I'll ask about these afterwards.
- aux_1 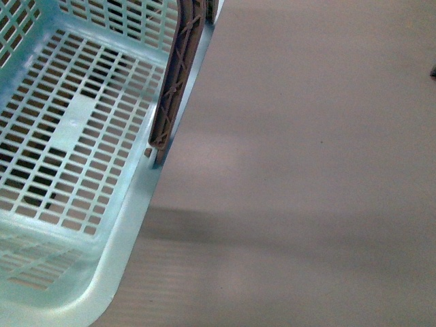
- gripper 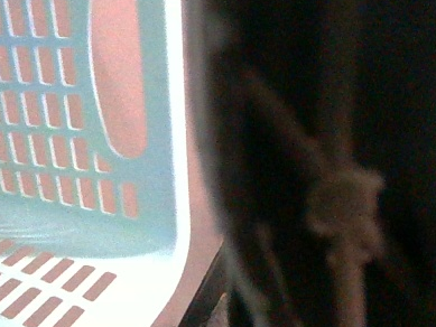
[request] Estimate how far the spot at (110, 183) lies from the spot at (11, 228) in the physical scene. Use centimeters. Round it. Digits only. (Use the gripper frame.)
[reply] 7
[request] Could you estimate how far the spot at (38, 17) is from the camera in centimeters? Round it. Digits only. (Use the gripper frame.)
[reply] 26
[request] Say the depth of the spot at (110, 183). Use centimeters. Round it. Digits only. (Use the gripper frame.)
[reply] 28
